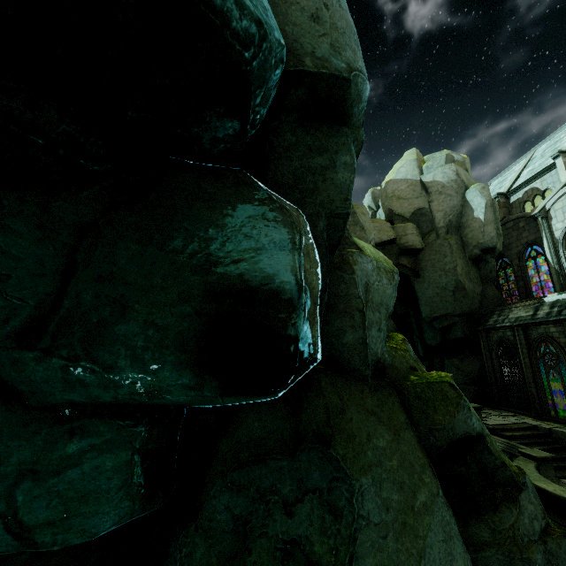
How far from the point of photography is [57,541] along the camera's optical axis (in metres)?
3.73

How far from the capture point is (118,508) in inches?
154

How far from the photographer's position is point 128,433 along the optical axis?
3922 millimetres

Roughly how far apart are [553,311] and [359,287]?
59.9 ft

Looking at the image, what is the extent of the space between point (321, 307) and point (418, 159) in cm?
2853

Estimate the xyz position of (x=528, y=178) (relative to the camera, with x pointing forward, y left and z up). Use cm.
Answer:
(2602, -2256, 963)

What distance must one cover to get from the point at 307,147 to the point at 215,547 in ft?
21.8

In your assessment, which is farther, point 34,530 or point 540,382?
point 540,382

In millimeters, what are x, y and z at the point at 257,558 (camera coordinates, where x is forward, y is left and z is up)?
(4152, 370, -4042)

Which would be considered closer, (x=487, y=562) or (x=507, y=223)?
(x=487, y=562)

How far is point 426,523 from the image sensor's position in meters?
4.39

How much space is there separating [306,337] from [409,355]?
18.6 feet

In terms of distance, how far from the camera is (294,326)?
10.7 feet

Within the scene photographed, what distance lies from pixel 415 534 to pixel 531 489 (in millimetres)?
3207

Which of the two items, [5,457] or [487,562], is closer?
[5,457]

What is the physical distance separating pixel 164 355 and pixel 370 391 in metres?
3.99

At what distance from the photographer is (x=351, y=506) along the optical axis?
4.14 meters

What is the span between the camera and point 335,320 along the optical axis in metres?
5.82

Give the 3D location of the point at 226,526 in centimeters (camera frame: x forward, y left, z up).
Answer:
(435, 86, -375)

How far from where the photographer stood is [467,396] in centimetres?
2148

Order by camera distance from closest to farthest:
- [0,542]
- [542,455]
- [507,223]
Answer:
[0,542] < [542,455] < [507,223]

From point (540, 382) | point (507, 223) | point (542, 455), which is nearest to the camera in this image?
point (542, 455)

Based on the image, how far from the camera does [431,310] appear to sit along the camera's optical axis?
2323 centimetres
